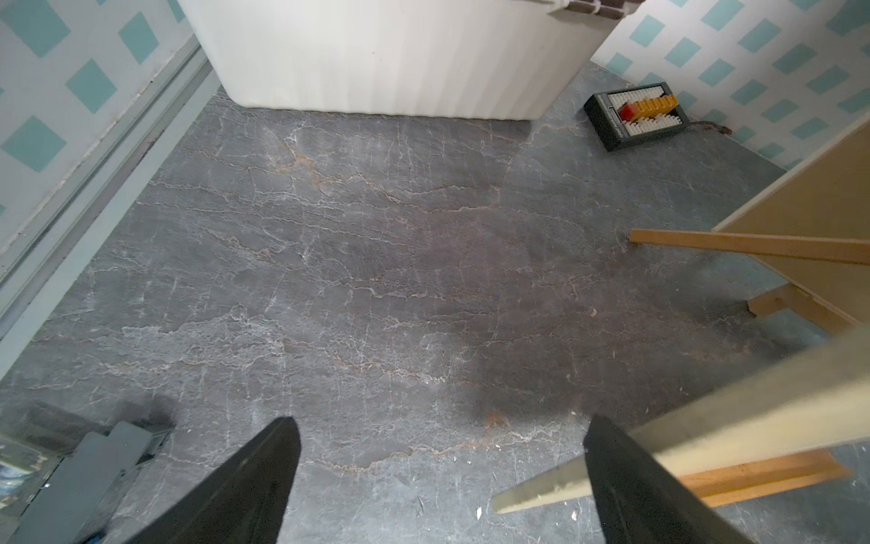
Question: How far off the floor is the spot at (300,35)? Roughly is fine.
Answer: About 77 mm.

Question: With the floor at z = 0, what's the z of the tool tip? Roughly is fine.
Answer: About 139 mm.

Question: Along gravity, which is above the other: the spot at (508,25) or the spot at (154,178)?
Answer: The spot at (508,25).

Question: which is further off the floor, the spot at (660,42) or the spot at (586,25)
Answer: The spot at (586,25).

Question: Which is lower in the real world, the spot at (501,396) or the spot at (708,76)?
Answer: The spot at (501,396).

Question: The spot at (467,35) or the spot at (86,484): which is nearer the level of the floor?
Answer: The spot at (86,484).

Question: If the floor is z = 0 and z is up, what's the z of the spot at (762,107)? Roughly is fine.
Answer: About 30 mm.

